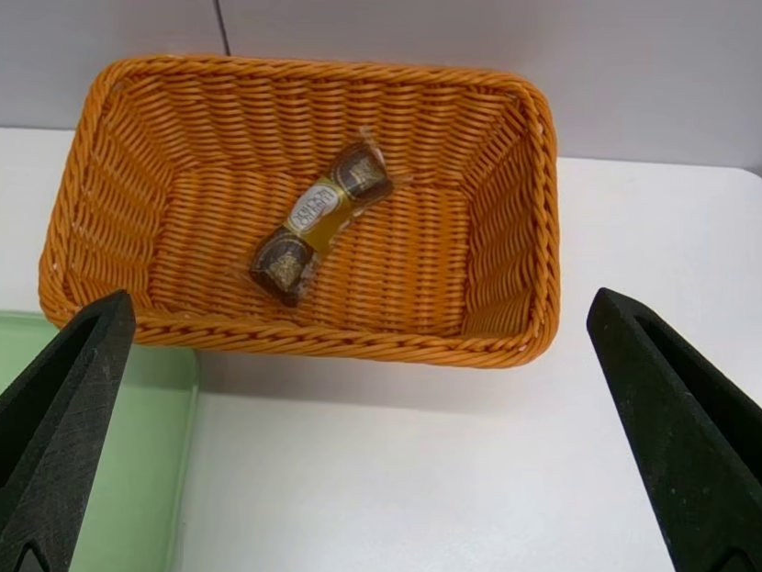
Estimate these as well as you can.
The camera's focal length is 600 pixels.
Query: Can you estimate how long the orange basket near (211, 134) is?
a: 29.4 centimetres b: 20.8 centimetres
Result: a
Query: Find the distance between the orange basket near (211, 134) and the camera.
a: 43.0 centimetres b: 18.6 centimetres c: 28.3 centimetres d: 12.2 centimetres
Result: a
